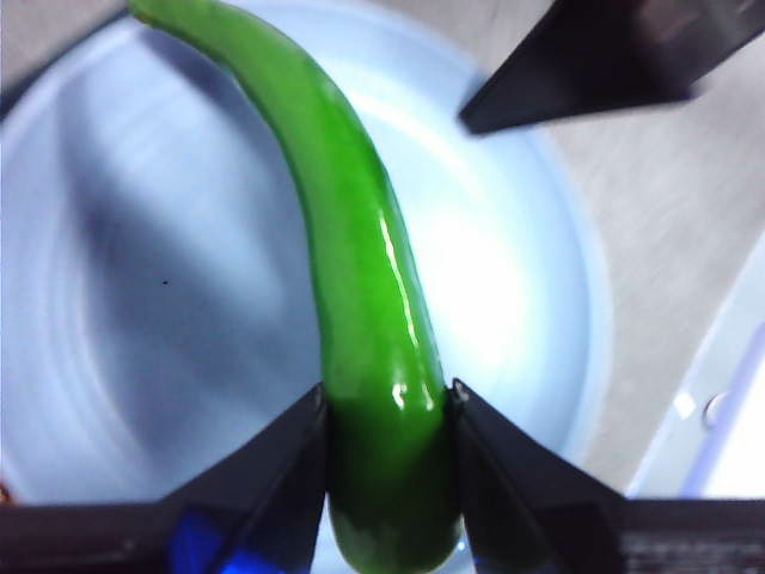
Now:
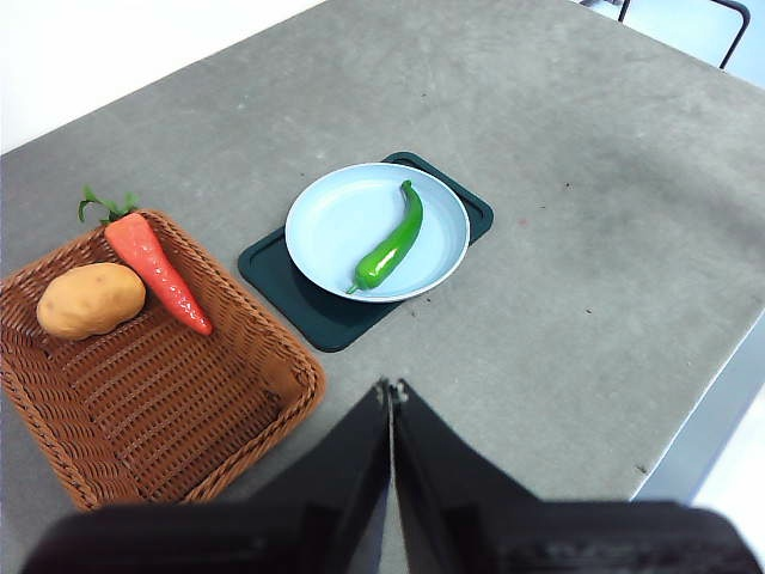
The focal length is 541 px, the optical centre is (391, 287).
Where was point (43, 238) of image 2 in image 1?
out of view
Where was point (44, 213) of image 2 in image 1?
out of view
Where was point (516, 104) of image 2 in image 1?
out of view
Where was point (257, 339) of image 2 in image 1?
out of view
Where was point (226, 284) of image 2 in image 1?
out of view
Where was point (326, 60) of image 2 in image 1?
out of view
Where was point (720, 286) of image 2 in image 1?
[720, 178]
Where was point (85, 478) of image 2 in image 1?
out of view
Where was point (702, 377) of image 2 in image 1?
[695, 331]
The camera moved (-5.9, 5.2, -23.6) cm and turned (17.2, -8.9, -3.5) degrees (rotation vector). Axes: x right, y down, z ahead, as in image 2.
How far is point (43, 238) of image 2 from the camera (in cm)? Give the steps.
Same point in image 1: out of view, so can't triangulate
Depth by eye ≈ 60.5 cm
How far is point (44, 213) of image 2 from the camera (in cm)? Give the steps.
Same point in image 1: out of view, so can't triangulate
Depth by eye ≈ 62.7 cm
